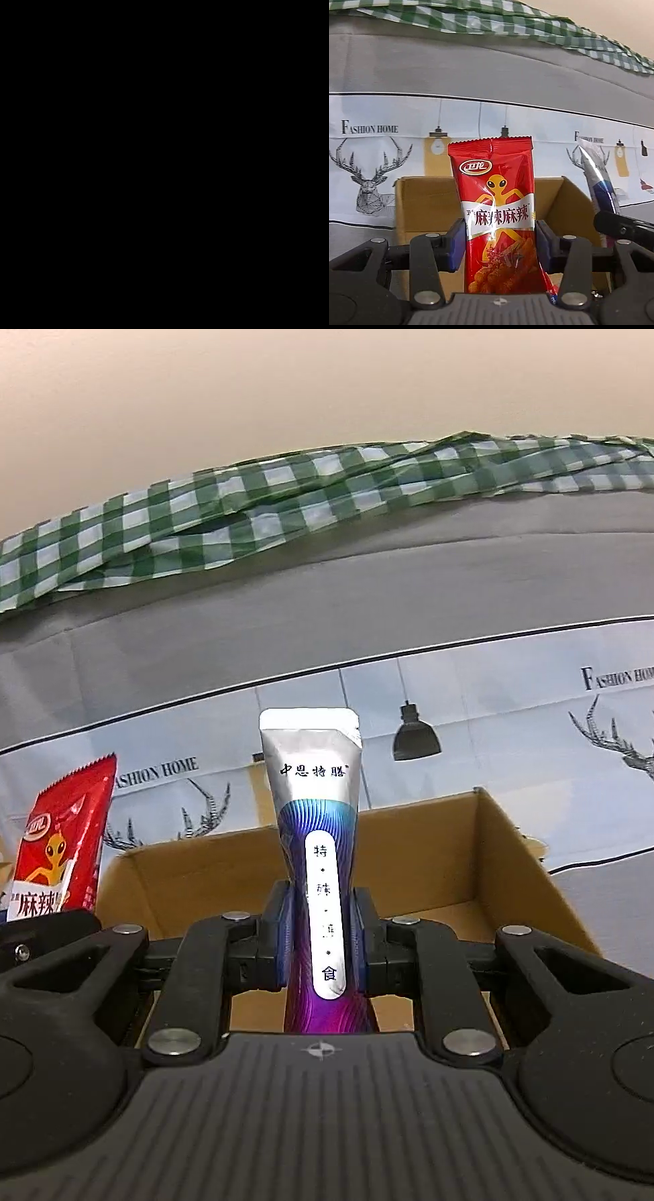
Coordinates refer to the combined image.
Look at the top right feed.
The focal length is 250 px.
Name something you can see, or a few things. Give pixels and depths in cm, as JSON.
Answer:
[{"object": "cardboard box", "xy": [421, 205], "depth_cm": 34.2}, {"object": "red spicy-snack packet", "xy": [497, 209], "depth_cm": 15.3}, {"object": "sachet", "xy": [600, 182], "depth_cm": 20.9}]

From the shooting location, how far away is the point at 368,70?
0.450 meters

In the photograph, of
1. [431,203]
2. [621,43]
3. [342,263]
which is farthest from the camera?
[621,43]

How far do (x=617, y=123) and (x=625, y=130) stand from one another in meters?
0.057

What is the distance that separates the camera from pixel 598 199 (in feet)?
0.679

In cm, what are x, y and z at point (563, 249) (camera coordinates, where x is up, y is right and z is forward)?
(-3.8, 3.1, 10.1)

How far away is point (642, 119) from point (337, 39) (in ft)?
3.413

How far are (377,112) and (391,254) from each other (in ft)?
1.525

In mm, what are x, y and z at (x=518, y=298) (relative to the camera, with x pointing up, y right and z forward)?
(-36, 7, 59)

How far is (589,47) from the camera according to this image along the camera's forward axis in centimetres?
66.5

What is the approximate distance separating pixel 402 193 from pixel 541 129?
0.447m

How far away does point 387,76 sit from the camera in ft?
1.548

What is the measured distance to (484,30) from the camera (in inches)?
20.24

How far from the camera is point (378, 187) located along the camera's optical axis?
0.467 meters

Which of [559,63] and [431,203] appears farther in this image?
[559,63]

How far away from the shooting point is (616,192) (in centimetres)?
69.3

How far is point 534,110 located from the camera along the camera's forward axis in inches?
25.42

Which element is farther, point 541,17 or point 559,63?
point 559,63
